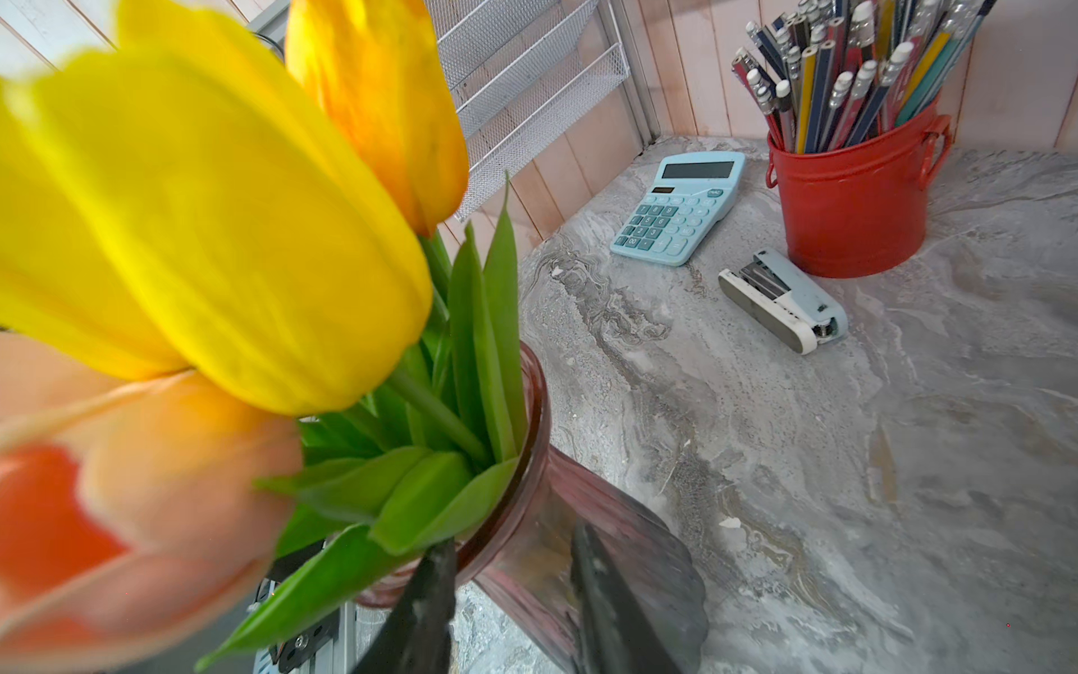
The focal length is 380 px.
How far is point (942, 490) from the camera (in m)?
0.21
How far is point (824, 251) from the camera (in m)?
0.32
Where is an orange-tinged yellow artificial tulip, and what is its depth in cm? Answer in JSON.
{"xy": [361, 48], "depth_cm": 7.2}
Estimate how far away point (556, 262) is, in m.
0.60
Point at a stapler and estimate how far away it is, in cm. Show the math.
Position in the image: (769, 288)
Edge pixels: (745, 266), (831, 340)
Size in pixels = √((831 − 745)² + (340 − 266)²) = 113 px
Actual size ≈ 9.3 cm
Distance = focal length × actual size ÷ size in pixels = 380 × 9.3 ÷ 113 = 31.3 cm
